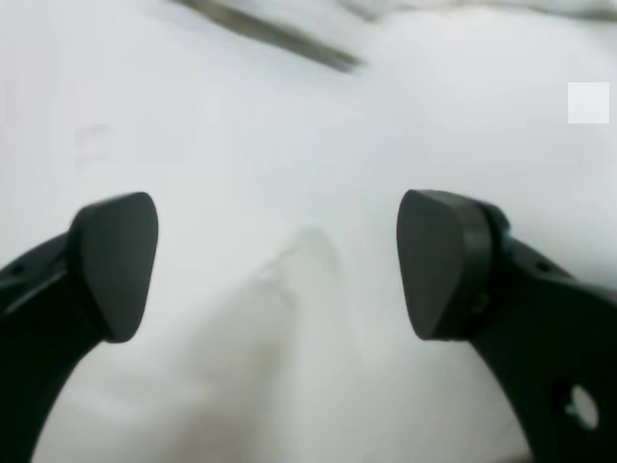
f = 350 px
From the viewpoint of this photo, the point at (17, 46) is 20 centimeters away.
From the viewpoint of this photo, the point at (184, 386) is 14 centimeters away.
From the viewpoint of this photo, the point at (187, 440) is 14 centimeters away.
